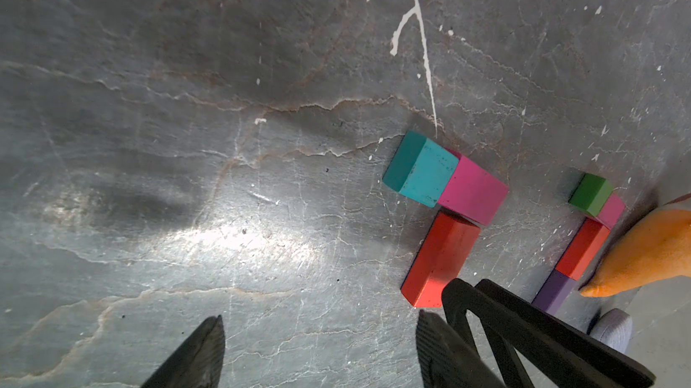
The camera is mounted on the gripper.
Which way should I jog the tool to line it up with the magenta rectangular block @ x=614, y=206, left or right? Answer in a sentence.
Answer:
The lateral correction needed for the magenta rectangular block @ x=614, y=206 is to the right.
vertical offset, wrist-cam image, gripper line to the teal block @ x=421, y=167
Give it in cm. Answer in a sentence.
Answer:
To line the gripper up with the teal block @ x=421, y=167 in its own frame, it must move 2.8 cm up.
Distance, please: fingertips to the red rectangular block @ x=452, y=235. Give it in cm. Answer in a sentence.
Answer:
The gap from the gripper tips to the red rectangular block @ x=452, y=235 is around 11.2 cm.
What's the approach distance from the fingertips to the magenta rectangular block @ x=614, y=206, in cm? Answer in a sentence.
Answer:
Depth-wise, along the approach, the magenta rectangular block @ x=614, y=206 lies in front of the fingers by 17.0 cm.
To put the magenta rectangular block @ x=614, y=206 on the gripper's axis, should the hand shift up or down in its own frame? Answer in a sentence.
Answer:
For pointing at the magenta rectangular block @ x=614, y=206, the required vertical shift in the gripper's own frame is down.
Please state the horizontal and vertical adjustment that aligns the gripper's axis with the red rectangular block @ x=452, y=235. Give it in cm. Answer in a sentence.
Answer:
The in-plane displacement from the gripper axis to the red rectangular block @ x=452, y=235 amounts to 8.0 cm right and 2.0 cm down.
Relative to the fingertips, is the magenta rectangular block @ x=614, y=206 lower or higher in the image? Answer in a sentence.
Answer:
In the image, the magenta rectangular block @ x=614, y=206 appears higher than the fingertips.
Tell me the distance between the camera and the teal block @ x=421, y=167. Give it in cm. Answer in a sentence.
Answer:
The depth of the teal block @ x=421, y=167 is 14.0 cm.
